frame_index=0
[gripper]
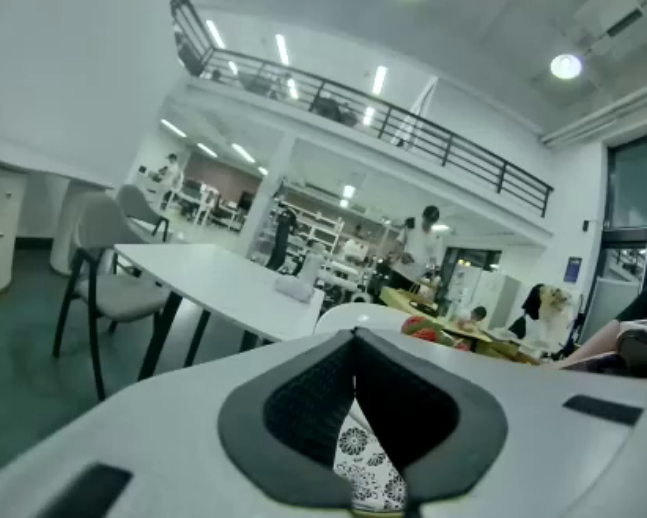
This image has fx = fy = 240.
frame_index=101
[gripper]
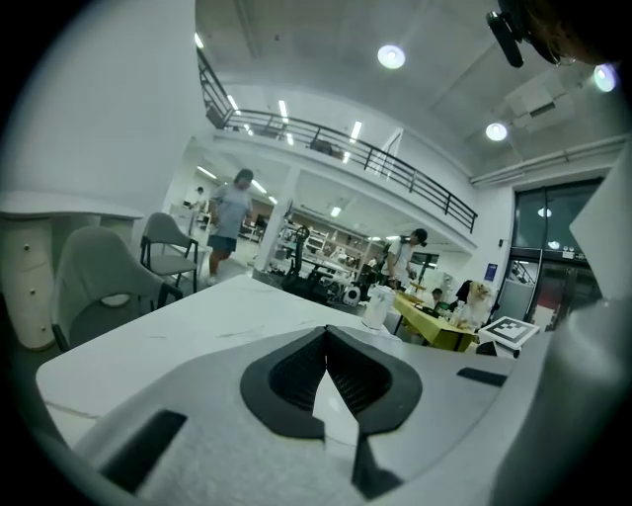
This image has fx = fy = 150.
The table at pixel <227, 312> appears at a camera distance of 0.35 m.
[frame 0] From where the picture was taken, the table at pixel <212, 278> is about 0.87 m away.
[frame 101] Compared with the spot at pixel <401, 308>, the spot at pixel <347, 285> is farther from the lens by 1.75 m.
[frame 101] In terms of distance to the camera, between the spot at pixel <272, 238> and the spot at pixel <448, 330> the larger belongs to the spot at pixel <272, 238>.
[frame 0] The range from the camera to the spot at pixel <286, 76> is 3.76 m.
